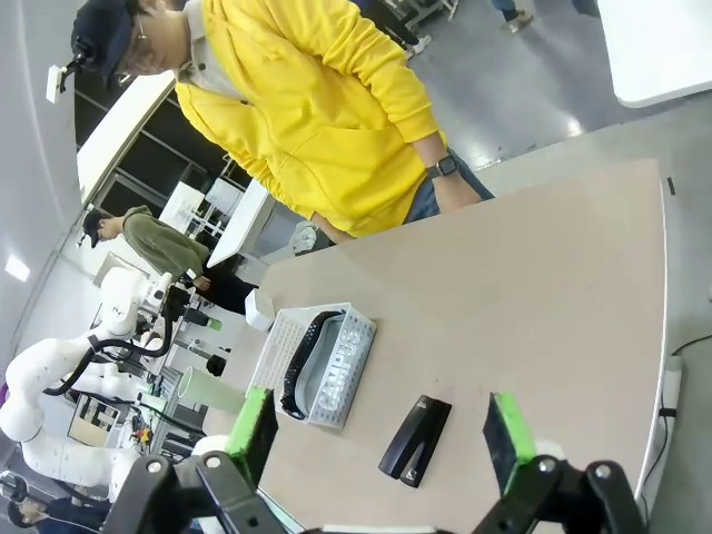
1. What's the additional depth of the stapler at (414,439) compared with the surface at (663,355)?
158 millimetres
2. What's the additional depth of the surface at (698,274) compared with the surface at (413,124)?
246 millimetres
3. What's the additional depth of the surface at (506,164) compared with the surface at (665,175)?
786 millimetres
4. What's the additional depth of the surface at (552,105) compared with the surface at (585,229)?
1392 millimetres
